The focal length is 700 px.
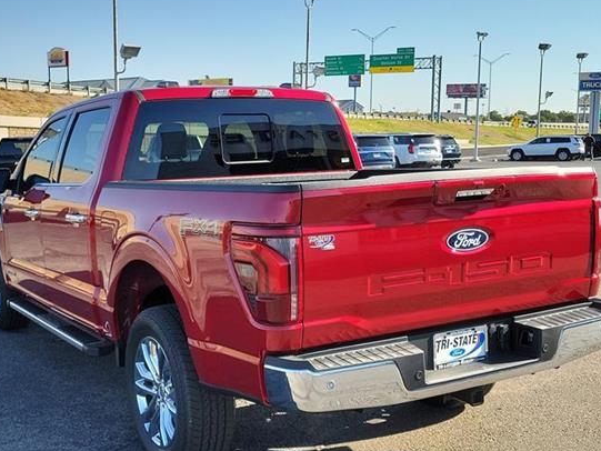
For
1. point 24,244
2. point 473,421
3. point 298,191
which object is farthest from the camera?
point 24,244

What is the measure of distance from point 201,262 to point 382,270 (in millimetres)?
821

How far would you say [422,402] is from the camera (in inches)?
181

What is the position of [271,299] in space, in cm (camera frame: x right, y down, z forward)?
(-12, 30, 285)

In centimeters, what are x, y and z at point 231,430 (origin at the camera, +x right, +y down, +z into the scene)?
(-35, 103, 349)

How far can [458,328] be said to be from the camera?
3359 mm

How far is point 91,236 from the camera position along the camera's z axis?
4345 millimetres

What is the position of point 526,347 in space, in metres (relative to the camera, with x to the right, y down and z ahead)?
(1.13, 0.61, 3.52)

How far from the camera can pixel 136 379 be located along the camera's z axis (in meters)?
3.93

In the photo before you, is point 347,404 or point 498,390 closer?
point 347,404

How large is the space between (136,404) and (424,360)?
1.72 metres

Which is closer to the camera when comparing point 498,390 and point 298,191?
point 298,191

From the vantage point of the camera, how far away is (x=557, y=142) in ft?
148

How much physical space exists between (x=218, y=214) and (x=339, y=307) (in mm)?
673

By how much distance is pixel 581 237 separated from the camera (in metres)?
3.74

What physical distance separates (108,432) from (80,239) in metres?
1.25

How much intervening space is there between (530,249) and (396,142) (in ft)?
98.0

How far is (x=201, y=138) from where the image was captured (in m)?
4.71

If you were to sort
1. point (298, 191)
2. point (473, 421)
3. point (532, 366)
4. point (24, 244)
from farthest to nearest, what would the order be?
point (24, 244)
point (473, 421)
point (532, 366)
point (298, 191)

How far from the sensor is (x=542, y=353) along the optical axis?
3.46 meters

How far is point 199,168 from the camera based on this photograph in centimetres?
465

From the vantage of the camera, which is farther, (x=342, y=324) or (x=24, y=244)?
(x=24, y=244)

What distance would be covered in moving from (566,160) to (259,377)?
46.1 m
